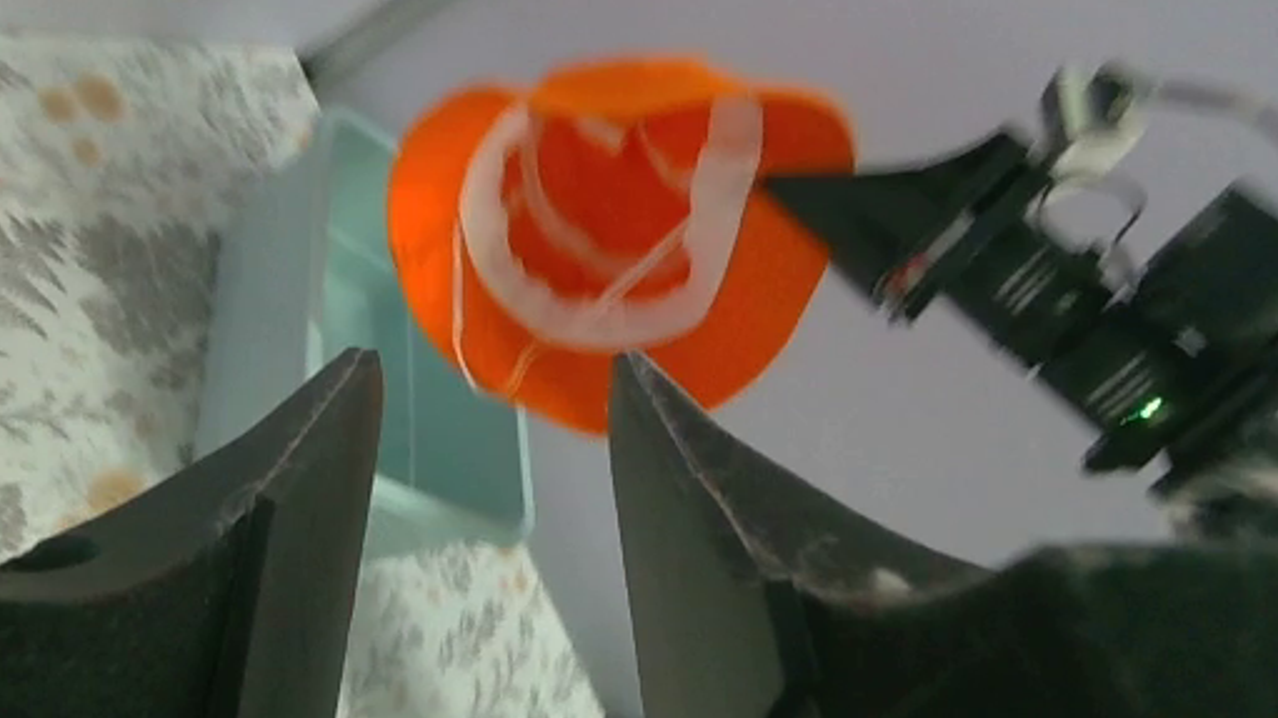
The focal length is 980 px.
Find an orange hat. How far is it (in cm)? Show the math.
Position in the image: (576, 216)
Opposite edges: (390, 180), (811, 291)
Apparent span = √((811 - 390)² + (291 - 180)²) = 435 px
Real span ≈ 22.0 cm
Depth = focal length · real span / apparent span = 980 · 22.0 / 435 = 49.6 cm
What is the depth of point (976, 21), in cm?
74.2
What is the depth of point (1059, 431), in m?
0.74
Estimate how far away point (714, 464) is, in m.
0.10
